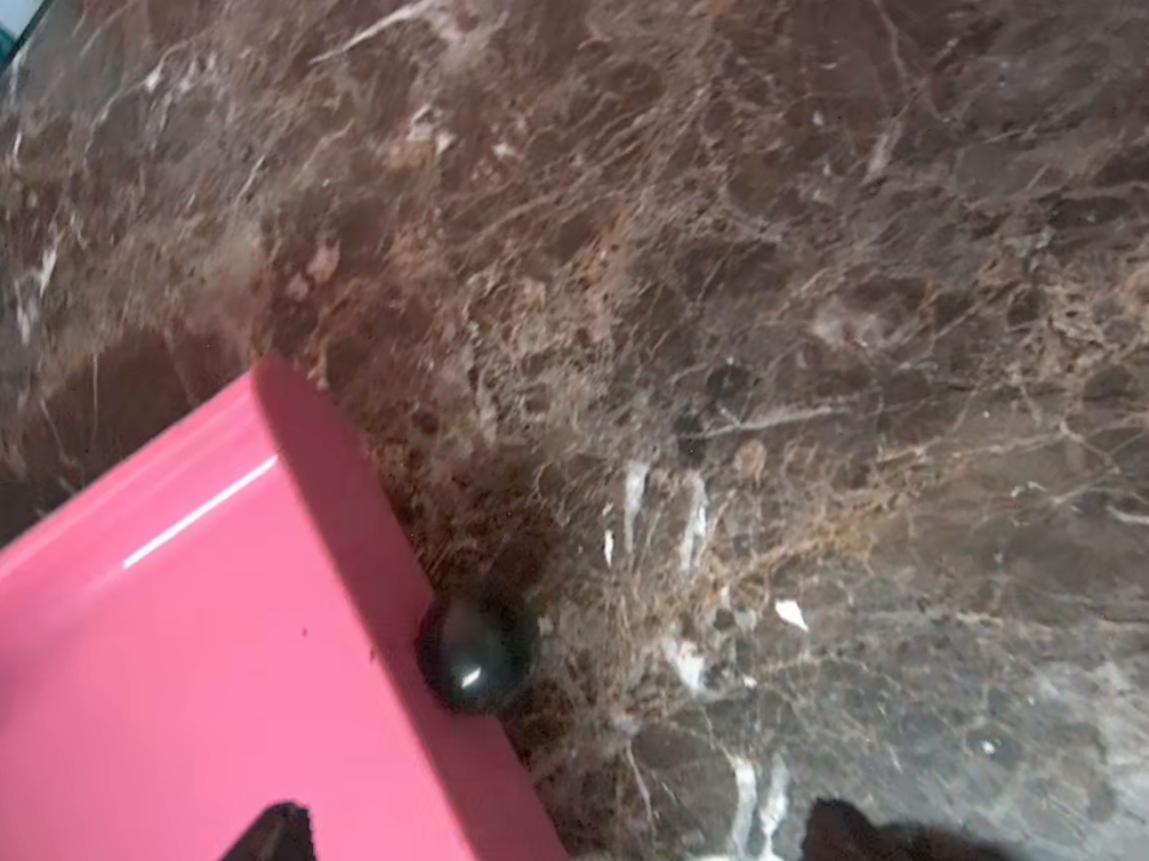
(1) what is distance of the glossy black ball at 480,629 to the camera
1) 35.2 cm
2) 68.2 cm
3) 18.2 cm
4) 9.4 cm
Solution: 3
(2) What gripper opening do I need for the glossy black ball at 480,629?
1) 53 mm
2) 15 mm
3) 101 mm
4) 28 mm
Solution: 4
